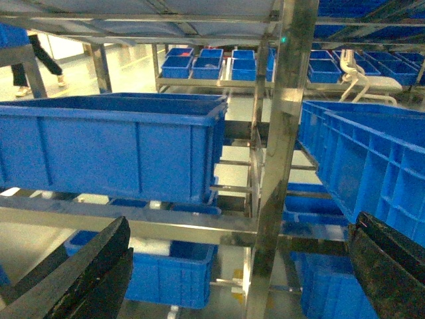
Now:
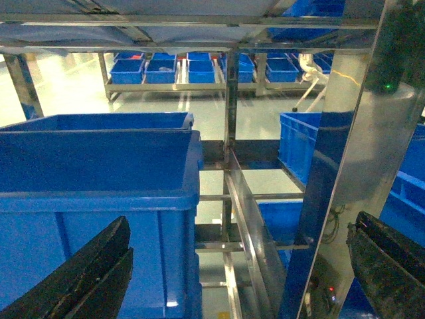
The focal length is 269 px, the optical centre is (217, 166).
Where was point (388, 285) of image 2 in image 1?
on the gripper
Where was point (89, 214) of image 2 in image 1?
[152, 127]
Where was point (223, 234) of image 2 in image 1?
[246, 207]
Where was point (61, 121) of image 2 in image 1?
[124, 97]
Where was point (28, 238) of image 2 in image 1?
[117, 140]
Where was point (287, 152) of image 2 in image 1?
[304, 133]
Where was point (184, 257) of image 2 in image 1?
[204, 164]
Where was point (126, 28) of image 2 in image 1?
[180, 24]
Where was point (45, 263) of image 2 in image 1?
[124, 157]
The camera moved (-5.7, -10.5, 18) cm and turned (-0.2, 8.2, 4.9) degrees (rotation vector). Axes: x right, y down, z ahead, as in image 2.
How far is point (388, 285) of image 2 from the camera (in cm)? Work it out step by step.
Match in image 1: it moves with the camera, so can't triangulate
Depth by eye: about 8.3 cm
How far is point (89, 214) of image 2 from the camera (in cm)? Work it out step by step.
Match in image 1: (152, 127)
Lens distortion: small
Without the rotation = (152, 127) rotated by (0.2, -8.2, -4.9) degrees = (106, 132)
Parallax in y = 132 - 214 = -82 px
Pixels from centre = 132 - 166 = -34 px
Depth = (focal length * move down - pixels from centre * move ahead) / parallax = (269 * (-10.5) - (-34) * 18) / (-82) = (-2824.5 - (-612)) / (-82) = -2212.5 / (-82) = 27.0 cm
